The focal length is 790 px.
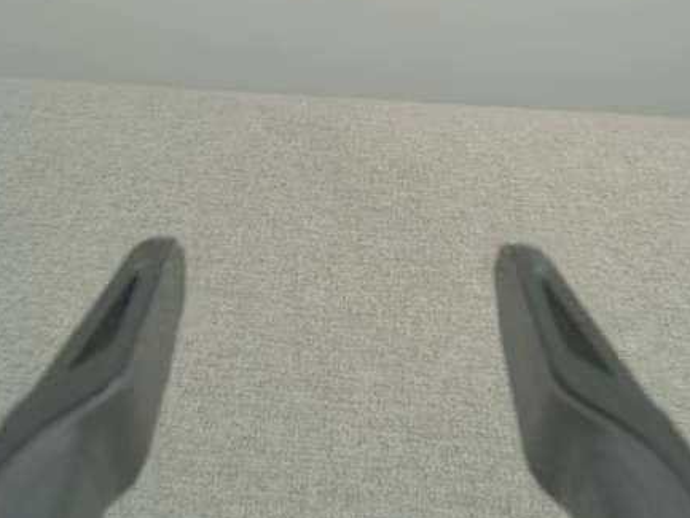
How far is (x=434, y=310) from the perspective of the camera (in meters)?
0.318

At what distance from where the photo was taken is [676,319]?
0.324 m

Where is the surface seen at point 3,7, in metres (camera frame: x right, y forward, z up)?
(-0.305, 0.669, 0.225)

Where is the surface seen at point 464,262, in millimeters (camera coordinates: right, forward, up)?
(52, 341, -1)

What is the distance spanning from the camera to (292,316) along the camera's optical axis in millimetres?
309

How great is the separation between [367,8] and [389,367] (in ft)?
1.341

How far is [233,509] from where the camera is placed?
24.5 cm

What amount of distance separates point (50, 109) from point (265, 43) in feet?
0.844

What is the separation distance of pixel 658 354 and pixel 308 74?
0.436 m

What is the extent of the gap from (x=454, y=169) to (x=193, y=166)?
134 mm

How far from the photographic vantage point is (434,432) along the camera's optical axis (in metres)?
0.272

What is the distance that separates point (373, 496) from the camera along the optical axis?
0.827ft

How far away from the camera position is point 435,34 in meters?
0.626

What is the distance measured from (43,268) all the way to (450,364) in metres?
0.169

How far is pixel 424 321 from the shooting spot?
311 mm

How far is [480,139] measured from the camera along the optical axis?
17.24 inches

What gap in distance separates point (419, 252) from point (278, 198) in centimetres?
7.4

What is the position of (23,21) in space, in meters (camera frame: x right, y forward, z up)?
(-0.290, 0.675, 0.213)
